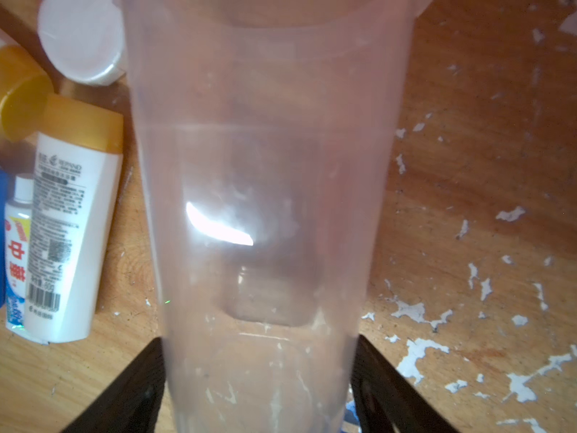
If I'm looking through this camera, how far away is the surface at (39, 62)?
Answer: 4.6 inches
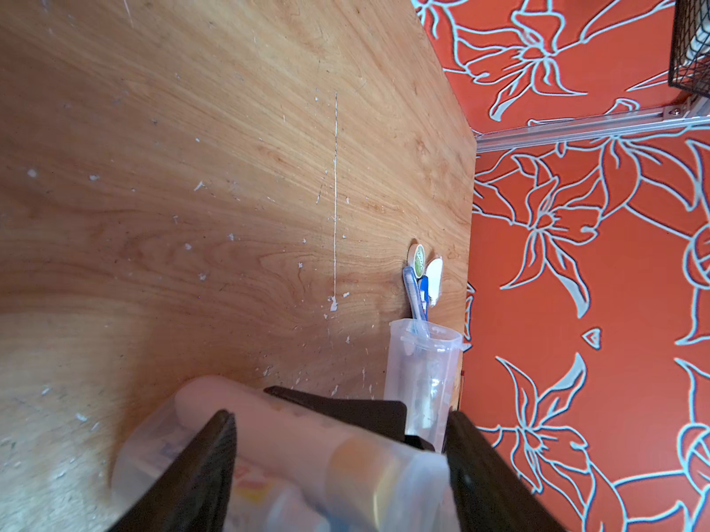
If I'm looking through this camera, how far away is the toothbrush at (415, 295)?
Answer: 15.7 inches
